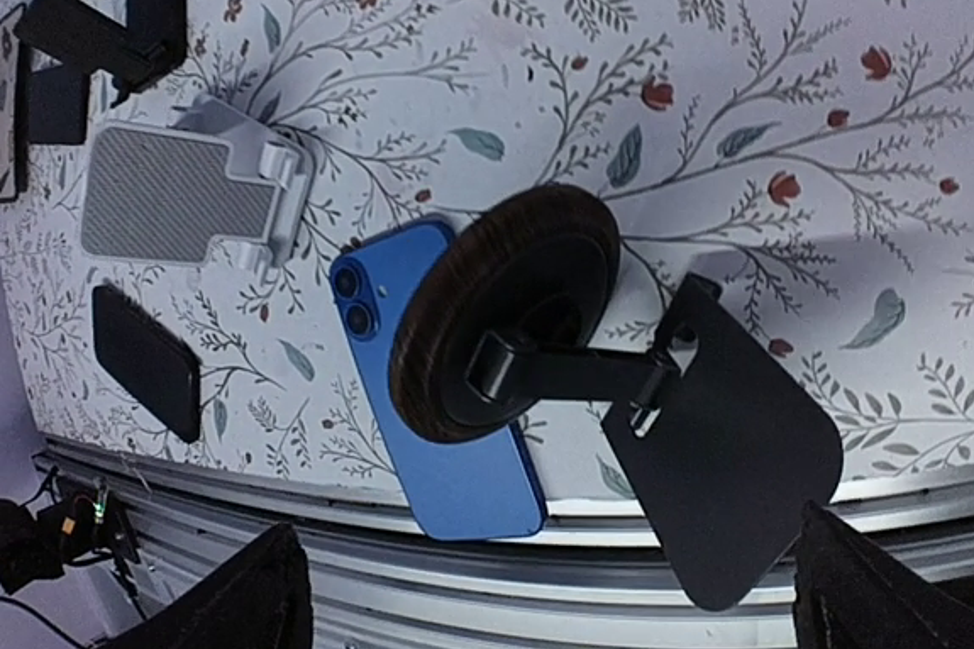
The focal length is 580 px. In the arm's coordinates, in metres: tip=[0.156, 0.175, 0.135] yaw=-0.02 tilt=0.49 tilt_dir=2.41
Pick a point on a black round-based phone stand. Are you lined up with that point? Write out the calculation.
Black round-based phone stand: pixel (532, 270)
Spot straight below the gripper: (661, 386)
Offset right in the picture ≈ -0.029 m
Offset up in the picture ≈ 0.041 m
Picture right, in the arm's axes = (cos(yaw), sin(yaw)) = (cos(-0.02), sin(-0.02)) = (1.000, -0.020)
Picture up, in the arm's axes = (-sin(yaw), cos(yaw)) = (0.020, 1.000)
Move = offset right × picture right + offset up × picture up = -0.029 × (1.000, -0.020) + 0.041 × (0.020, 1.000) = (-0.028, 0.042) m
Goal = tip + move = (0.156, 0.175) + (-0.028, 0.042) = (0.128, 0.217) m
Length of the move = √((-0.028)² + 0.042²) = 0.050 m
Lined up (within 0.02 m)? 0.050 ≥ 0.02, so no
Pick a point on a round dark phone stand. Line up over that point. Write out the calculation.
Round dark phone stand: pixel (724, 448)
Spot straight below the gripper: (661, 386)
Offset right in the picture ≈ 0.023 m
Offset up in the picture ≈ -0.011 m
Picture right, in the arm's axes = (cos(yaw), sin(yaw)) = (cos(-0.02), sin(-0.02)) = (1.000, -0.020)
Picture up, in the arm's axes = (-sin(yaw), cos(yaw)) = (0.020, 1.000)
Move = offset right × picture right + offset up × picture up = 0.023 × (1.000, -0.020) + (-0.011) × (0.020, 1.000) = (0.023, -0.011) m
Goal = tip + move = (0.156, 0.175) + (0.023, -0.011) = (0.179, 0.164) m
Length of the move = √(0.023² + (-0.011)²) = 0.025 m
Already lined up (within 0.02 m)? 0.025 ≥ 0.02, so no
